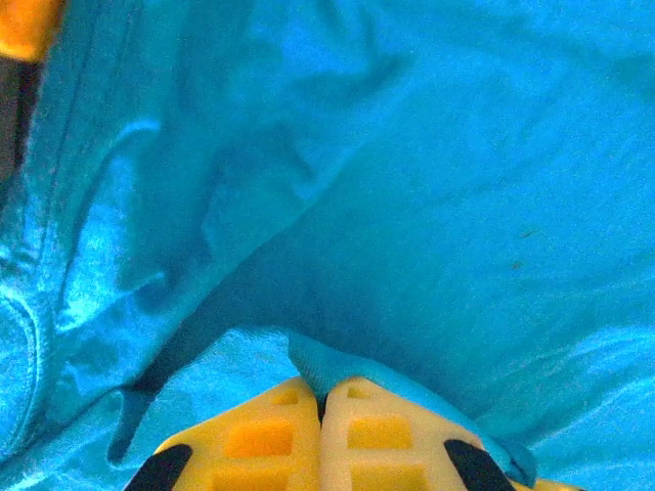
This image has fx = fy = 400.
What's the camera's distance to the spot at (465, 323)? 0.173 m
in the picture how much farther away the spot at (103, 311) is than the spot at (99, 96) 0.027 m
I want to know how far the spot at (528, 299) is from the camera. 0.176 m
